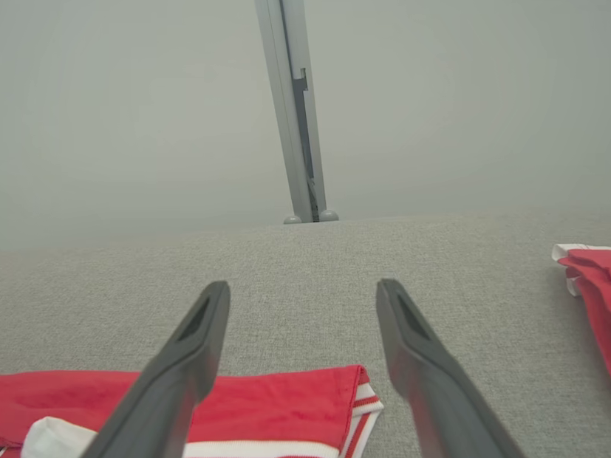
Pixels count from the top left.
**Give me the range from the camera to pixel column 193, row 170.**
29.2 inches

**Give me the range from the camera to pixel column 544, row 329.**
9.4 inches

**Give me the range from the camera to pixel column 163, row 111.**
27.5 inches

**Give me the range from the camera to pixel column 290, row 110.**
26.7 inches

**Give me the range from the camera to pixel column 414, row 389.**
3.0 inches

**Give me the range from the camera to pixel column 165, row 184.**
30.0 inches

